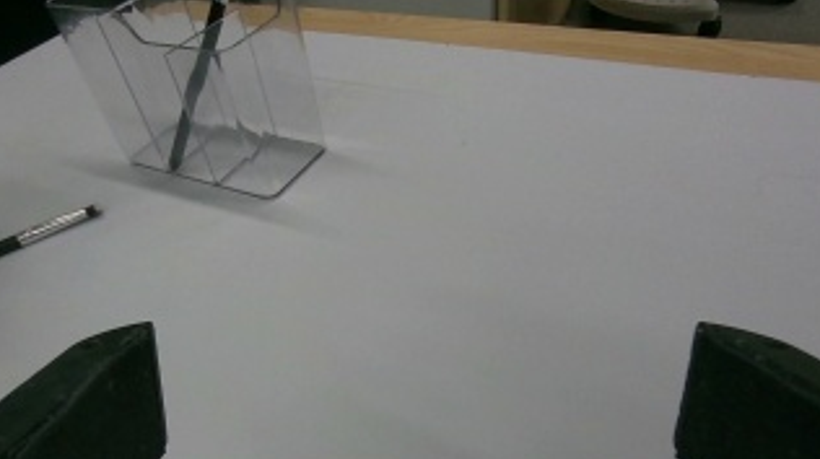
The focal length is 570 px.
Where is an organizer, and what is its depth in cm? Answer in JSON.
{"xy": [201, 89], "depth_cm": 28.0}
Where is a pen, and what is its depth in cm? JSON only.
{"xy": [45, 229], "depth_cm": 32.8}
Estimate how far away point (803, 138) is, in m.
0.290
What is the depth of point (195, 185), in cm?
34.2
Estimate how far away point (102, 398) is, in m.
0.073
